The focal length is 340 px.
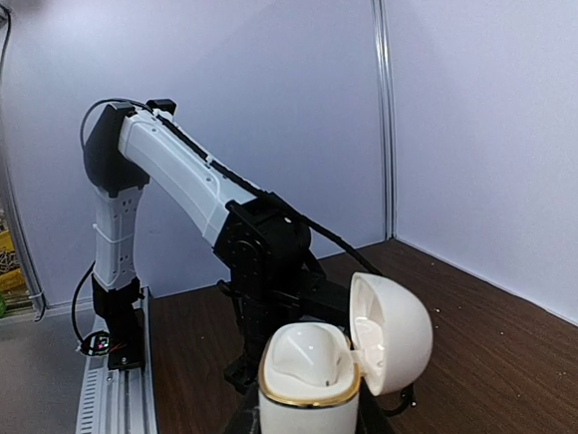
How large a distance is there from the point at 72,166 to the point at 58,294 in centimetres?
32.0

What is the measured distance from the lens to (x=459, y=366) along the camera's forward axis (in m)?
0.440

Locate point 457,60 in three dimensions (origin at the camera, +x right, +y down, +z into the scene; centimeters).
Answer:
(38.5, -36.1, 65.2)

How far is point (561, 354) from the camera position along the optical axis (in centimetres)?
39.6

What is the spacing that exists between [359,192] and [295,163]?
22.1cm

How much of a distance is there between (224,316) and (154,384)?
8.59 inches

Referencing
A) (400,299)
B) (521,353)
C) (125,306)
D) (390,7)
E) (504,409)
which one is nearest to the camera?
(400,299)

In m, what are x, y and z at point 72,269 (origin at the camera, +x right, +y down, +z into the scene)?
(-0.525, 0.126, 0.697)

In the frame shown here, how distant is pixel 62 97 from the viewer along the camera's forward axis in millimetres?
605

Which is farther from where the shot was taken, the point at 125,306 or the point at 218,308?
the point at 218,308

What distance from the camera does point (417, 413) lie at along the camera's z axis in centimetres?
37.3

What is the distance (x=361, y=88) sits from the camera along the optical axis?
0.885 m

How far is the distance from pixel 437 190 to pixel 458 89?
0.264m

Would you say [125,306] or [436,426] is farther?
[125,306]

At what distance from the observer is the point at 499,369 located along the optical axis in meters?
0.410

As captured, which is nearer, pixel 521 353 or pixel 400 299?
pixel 400 299

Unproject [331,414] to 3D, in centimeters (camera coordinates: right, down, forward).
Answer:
(0.8, 4.0, 6.0)

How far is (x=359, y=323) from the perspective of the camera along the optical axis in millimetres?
87

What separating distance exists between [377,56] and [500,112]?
1.398ft

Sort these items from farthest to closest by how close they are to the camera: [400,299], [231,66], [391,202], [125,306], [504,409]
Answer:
1. [391,202]
2. [231,66]
3. [125,306]
4. [504,409]
5. [400,299]

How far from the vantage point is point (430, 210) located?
85.3cm

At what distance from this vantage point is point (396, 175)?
967 mm

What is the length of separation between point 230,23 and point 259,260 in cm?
66.8
